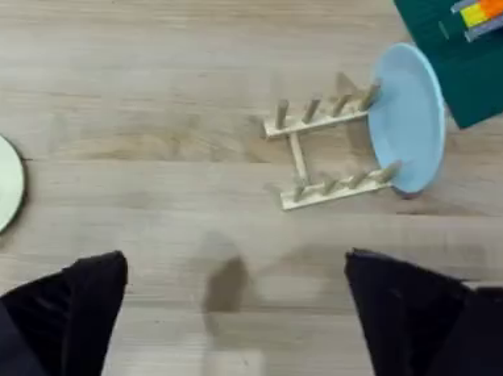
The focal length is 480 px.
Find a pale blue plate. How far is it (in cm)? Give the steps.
Pixel: (407, 126)
Edge pixels: (407, 45), (407, 192)
Size in the image = 192 - 45 = 147 px
Physical size ~ 11.1 cm
Depth = focal length * physical size / size in the image = 480 * 11.1 / 147 = 36.2 cm
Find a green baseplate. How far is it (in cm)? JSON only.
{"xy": [481, 66], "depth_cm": 44.1}
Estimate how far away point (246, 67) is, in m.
0.457
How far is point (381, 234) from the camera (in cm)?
43.2
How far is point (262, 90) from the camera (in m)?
0.454
